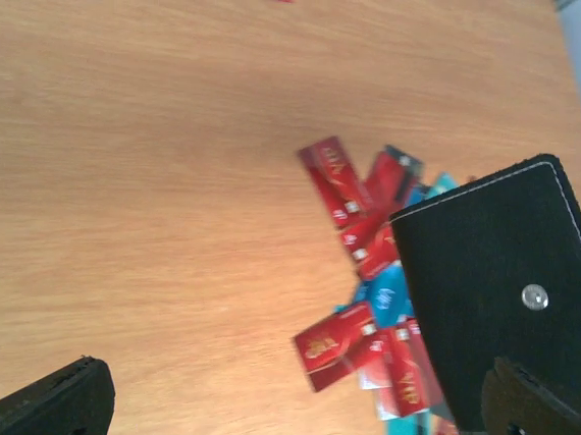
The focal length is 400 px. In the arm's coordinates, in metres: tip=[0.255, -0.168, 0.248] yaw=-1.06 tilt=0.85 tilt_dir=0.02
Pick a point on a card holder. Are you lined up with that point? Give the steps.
Card holder: at (508, 280)
Spot straight below the gripper: (149, 361)
Error right in the image ~ 0.108 m
Error up in the image ~ 0.037 m
Image right, in the arm's axes = (cos(yaw), sin(yaw)) = (cos(-1.06), sin(-1.06)) = (0.489, -0.872)
Image up, in the arm's axes = (-sin(yaw), cos(yaw)) = (0.872, 0.489)
Move = error right * image right + error up * image up = 0.108 * (0.489, -0.872) + 0.037 * (0.872, 0.489) = (0.085, -0.076) m
New position = tip + move = (0.255, -0.168) + (0.085, -0.076) = (0.340, -0.244) m
Length of the move = sqrt(0.085**2 + (-0.076)**2) = 0.114 m
Lined up (within 0.02 m)? 0.114 >= 0.02, so no
